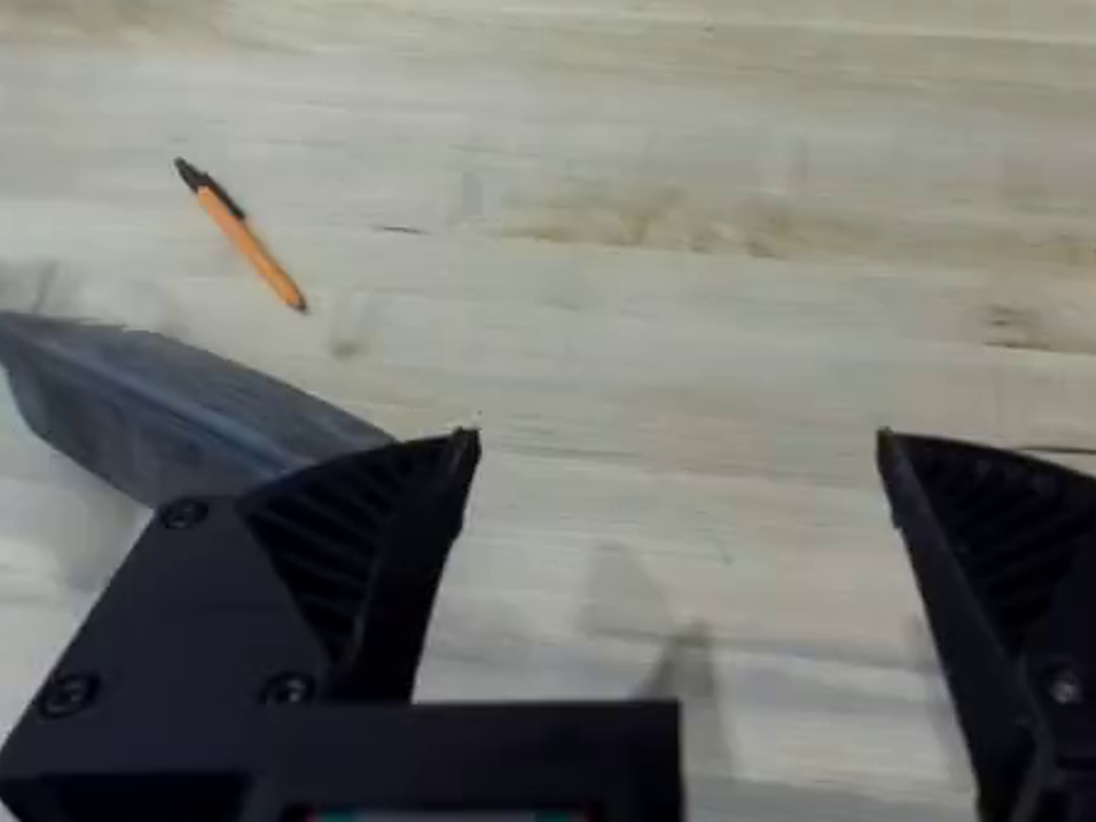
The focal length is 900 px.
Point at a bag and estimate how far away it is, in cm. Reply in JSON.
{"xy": [148, 407], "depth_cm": 42.2}
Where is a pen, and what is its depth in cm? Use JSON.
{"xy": [245, 236], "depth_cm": 54.8}
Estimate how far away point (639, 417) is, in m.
0.49
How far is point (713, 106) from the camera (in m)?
0.58
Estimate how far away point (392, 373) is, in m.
0.51
